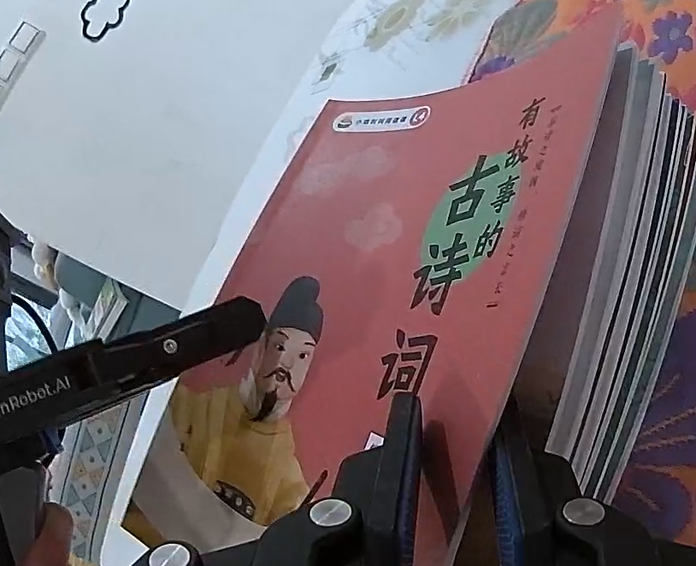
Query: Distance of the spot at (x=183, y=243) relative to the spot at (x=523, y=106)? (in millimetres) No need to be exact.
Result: 1301 millimetres
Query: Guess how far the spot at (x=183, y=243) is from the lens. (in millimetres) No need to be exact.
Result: 1353 millimetres
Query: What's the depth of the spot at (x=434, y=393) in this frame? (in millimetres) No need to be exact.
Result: 129 millimetres
